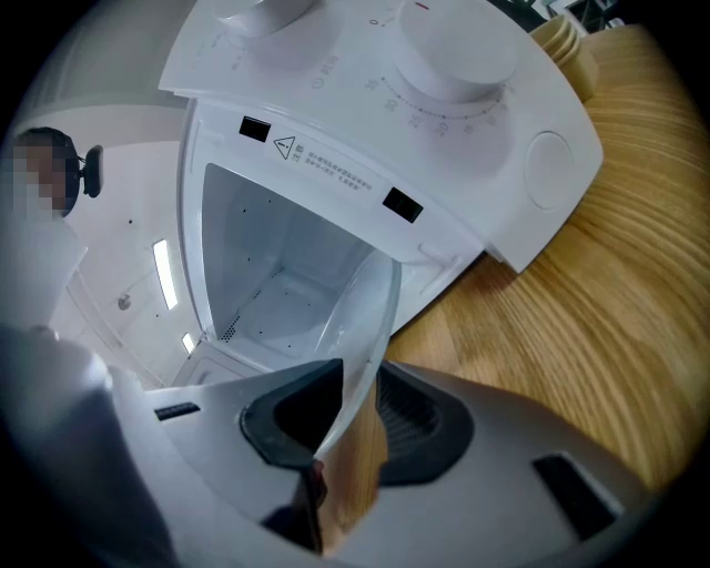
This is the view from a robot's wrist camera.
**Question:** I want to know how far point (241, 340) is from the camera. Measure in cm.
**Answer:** About 25.3 cm.

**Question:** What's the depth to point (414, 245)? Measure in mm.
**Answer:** About 106 mm.

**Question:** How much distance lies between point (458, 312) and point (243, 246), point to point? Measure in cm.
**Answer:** About 29.4 cm.

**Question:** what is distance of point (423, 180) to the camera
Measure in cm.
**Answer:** About 8.2 cm.

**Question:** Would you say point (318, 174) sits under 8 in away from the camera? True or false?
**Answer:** True.

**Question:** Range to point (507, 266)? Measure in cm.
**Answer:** About 9.7 cm.

